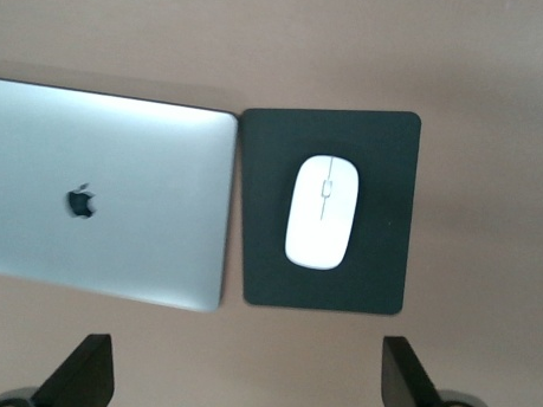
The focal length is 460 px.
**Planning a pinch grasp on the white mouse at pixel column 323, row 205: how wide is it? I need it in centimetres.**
~5.8 centimetres

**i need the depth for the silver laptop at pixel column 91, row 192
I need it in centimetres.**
~45.4 centimetres

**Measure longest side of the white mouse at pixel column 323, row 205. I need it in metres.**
~0.112 metres

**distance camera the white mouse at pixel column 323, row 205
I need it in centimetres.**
~42.1 centimetres

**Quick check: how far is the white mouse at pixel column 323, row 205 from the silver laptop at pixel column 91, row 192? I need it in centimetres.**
~22.9 centimetres

